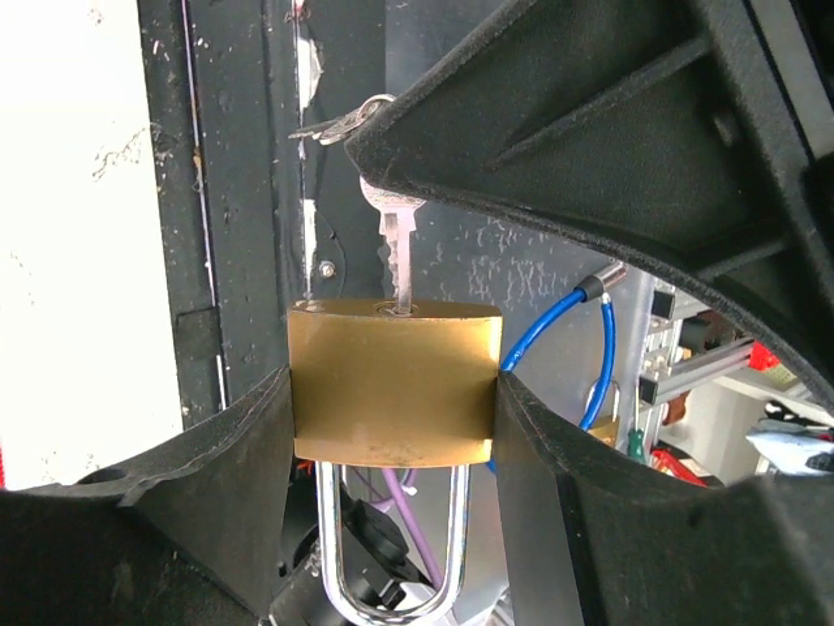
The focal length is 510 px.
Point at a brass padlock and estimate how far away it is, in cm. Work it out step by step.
Position in the image: (392, 390)
Edge pixels: (292, 381), (494, 386)
Size in the image = √((494 − 292)² + (386 − 381)²) = 202 px
Real size ≈ 5.3 cm
Depth = focal length × real size ÷ size in the image = 510 × 5.3 ÷ 202 = 13.4 cm
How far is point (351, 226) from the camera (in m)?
0.36
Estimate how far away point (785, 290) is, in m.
0.09
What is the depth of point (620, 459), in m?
0.08
